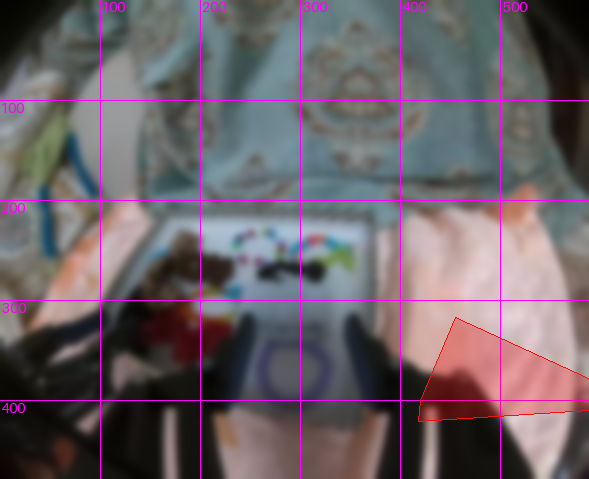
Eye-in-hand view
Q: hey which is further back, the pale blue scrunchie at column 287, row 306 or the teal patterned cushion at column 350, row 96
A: teal patterned cushion
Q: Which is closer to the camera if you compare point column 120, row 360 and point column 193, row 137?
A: point column 120, row 360
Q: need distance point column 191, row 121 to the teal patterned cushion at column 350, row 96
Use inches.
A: 11.5
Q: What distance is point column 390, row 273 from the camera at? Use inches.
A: 9.0
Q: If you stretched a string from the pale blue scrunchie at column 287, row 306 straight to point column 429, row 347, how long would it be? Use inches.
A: 5.3
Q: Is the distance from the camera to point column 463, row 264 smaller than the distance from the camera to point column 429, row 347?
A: no
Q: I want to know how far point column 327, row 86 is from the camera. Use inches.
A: 10.2
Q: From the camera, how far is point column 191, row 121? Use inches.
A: 13.4
